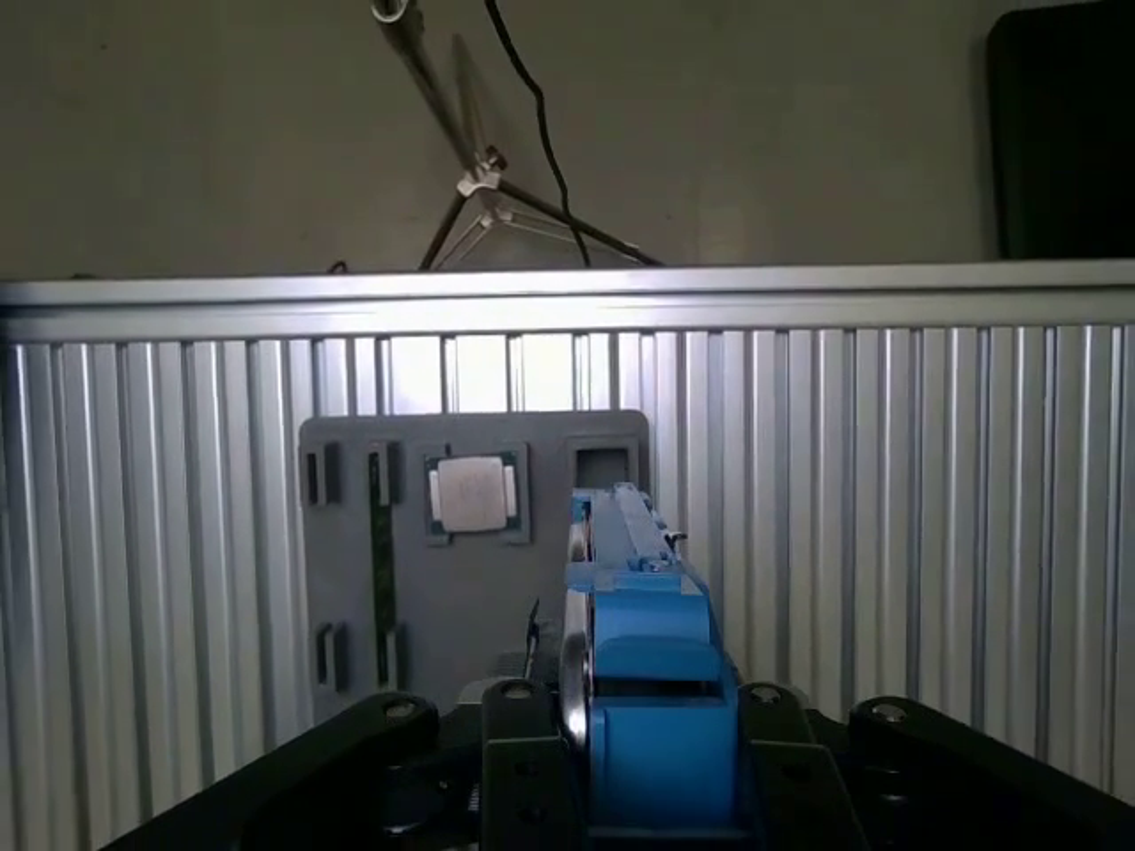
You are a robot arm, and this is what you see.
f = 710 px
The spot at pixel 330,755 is 32 cm above the work surface.
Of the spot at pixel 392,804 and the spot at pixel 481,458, the spot at pixel 481,458 is lower.
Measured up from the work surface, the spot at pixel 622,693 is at 31 cm.
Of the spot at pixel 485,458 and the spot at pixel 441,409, the spot at pixel 441,409 is lower.
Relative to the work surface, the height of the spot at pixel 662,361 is 0 cm.
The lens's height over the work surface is 42 cm.
